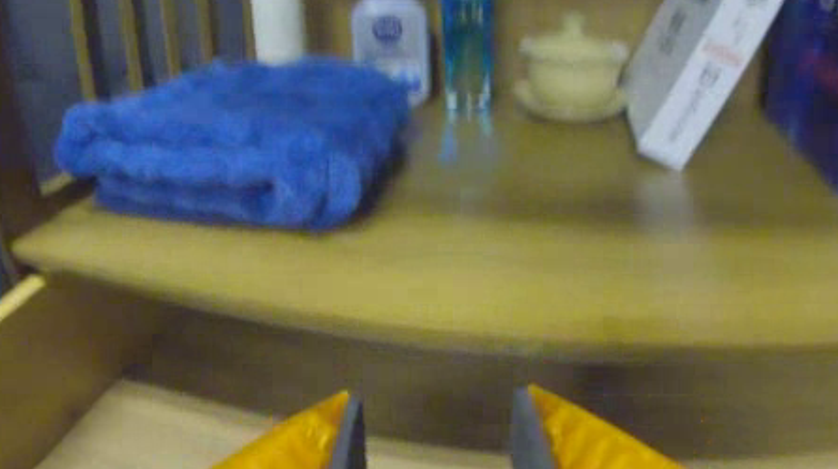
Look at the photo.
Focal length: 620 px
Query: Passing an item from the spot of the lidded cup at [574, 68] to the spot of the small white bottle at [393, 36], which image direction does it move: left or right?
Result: left
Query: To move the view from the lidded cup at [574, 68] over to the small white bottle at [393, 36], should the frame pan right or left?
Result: left
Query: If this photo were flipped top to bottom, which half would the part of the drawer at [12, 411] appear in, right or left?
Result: left
